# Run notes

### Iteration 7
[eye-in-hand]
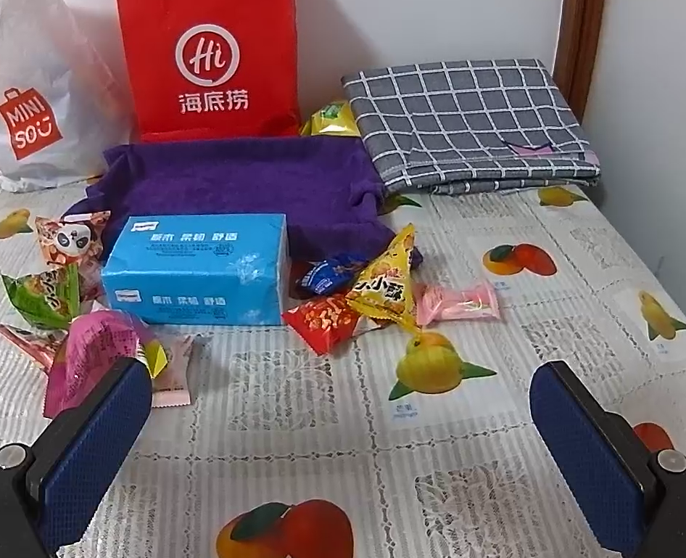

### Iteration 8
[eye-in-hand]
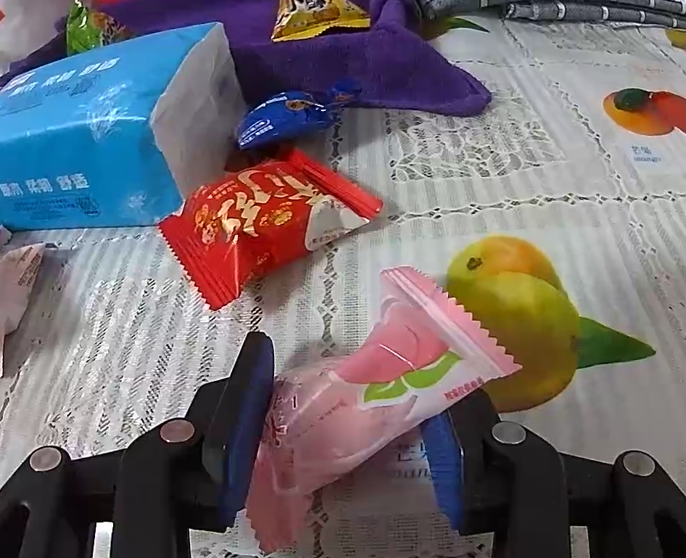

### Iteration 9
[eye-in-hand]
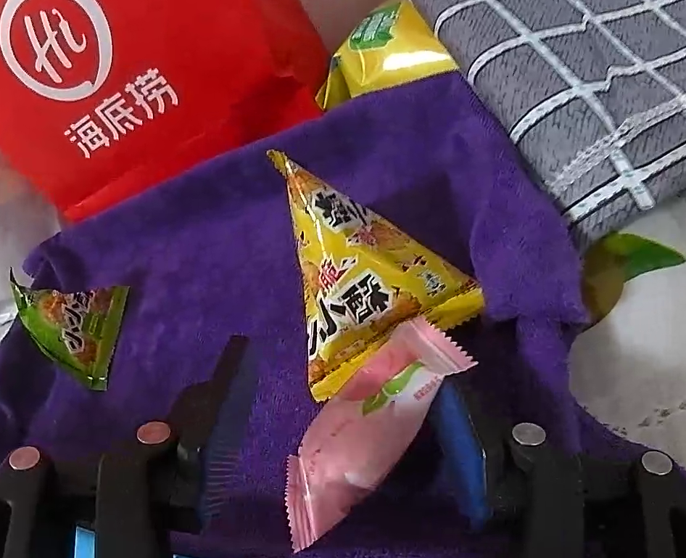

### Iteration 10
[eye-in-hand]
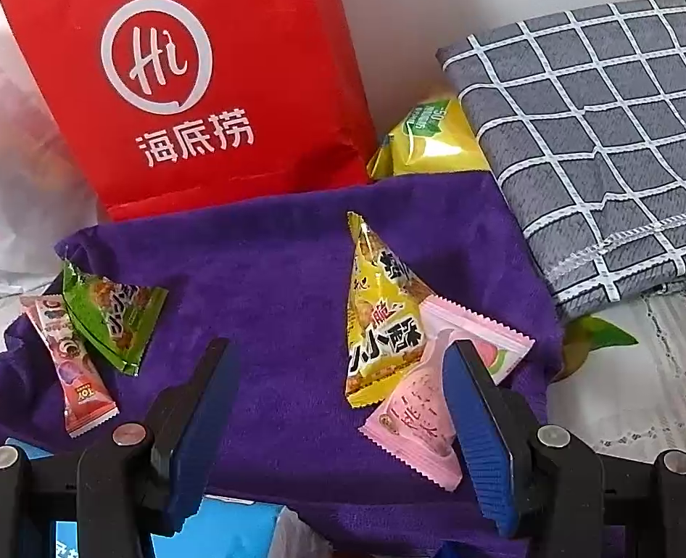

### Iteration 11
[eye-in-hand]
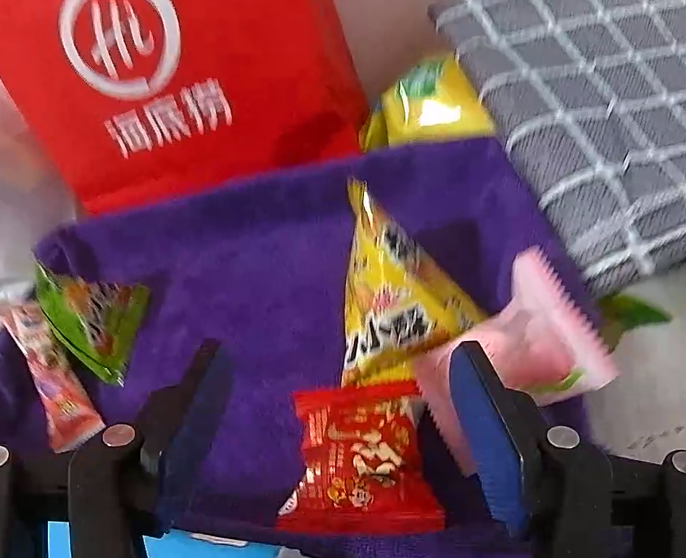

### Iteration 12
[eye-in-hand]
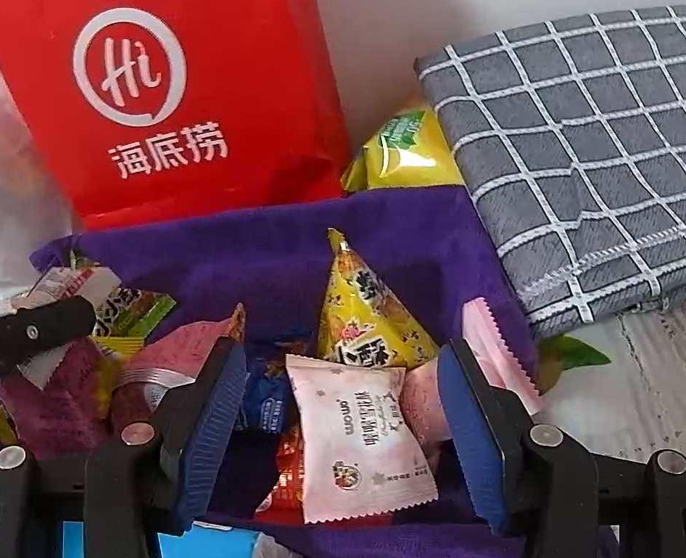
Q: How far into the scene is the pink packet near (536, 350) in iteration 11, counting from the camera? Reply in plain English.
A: That's 13.0 cm.
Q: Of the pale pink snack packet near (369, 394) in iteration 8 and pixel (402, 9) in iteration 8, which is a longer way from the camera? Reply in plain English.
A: Pixel (402, 9) in iteration 8 is further.
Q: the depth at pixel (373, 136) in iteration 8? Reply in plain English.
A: Close to 20.1 cm.
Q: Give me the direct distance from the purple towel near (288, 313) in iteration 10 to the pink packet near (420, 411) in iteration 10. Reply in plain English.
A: Approximately 11.4 cm.
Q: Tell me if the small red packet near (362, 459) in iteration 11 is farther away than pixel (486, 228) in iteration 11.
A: Nope.
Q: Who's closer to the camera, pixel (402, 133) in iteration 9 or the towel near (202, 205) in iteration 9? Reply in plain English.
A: pixel (402, 133) in iteration 9
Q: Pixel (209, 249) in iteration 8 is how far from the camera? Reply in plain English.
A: It's roughly 14.5 cm from the lens.
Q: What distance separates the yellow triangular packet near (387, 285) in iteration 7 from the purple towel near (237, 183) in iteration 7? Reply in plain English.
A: roughly 27.7 cm
